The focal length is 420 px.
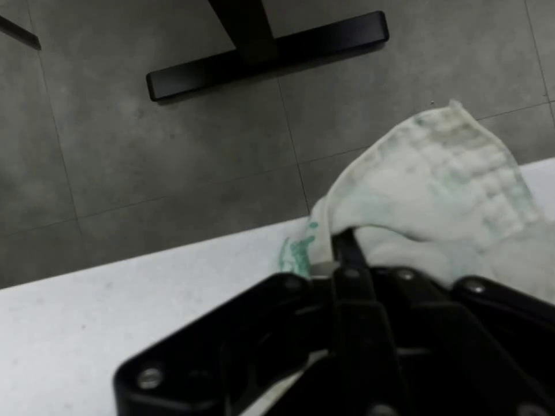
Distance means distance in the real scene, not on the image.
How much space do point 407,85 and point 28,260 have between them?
1.127 metres

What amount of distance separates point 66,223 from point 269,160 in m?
0.591

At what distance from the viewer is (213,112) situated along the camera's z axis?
1.125 meters

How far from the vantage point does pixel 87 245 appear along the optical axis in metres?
1.164

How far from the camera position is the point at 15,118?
3.922 feet

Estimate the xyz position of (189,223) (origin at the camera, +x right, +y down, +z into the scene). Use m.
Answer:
(-0.234, 0.041, 1.131)

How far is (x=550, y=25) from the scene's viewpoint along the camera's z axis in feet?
3.386

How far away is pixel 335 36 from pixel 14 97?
900 mm

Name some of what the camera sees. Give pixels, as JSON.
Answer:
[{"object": "towel", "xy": [439, 178]}]

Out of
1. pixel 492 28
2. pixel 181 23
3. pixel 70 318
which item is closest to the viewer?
pixel 70 318

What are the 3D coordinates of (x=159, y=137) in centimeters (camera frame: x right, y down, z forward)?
(-31.6, -18.9, 114.2)

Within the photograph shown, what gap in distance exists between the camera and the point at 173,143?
1.137 metres

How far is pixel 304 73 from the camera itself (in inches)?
43.25

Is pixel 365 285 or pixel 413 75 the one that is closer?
pixel 365 285

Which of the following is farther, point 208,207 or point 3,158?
point 3,158

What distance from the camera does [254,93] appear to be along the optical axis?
1.113 meters

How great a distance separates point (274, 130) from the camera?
1.108m

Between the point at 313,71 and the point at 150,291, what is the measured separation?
3.275 ft
